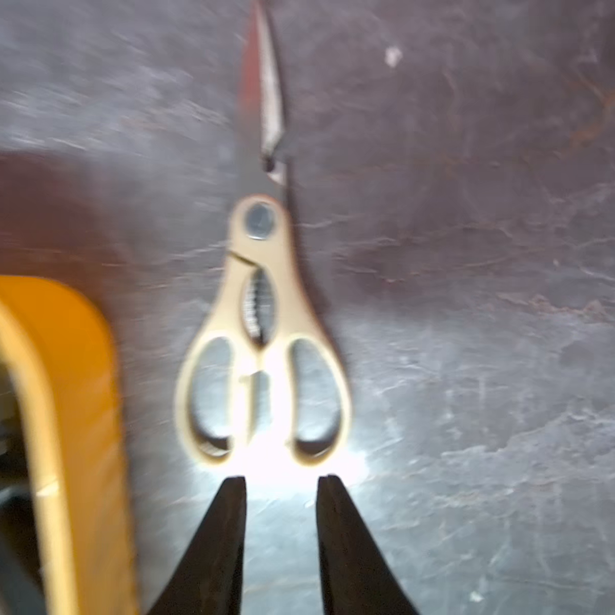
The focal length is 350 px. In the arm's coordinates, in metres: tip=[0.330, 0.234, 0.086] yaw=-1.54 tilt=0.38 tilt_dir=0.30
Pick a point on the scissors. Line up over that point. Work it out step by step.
Scissors: pixel (260, 227)
Spot straight below the gripper: (294, 402)
Offset right in the image ≈ -0.017 m
Offset up in the image ≈ 0.077 m
Image right, in the arm's axes = (cos(yaw), sin(yaw)) = (cos(-1.54), sin(-1.54)) = (0.031, -1.000)
Image up, in the arm's axes = (-sin(yaw), cos(yaw)) = (1.000, 0.031)
Move = offset right * image right + offset up * image up = -0.017 * (0.031, -1.000) + 0.077 * (1.000, 0.031) = (0.076, 0.019) m
Target = tip + move = (0.330, 0.234) + (0.076, 0.019) = (0.406, 0.253) m
Distance to move = sqrt(0.076^2 + 0.019^2) = 0.078 m
Lined up already (within 0.02 m)? 0.078 >= 0.02, so no
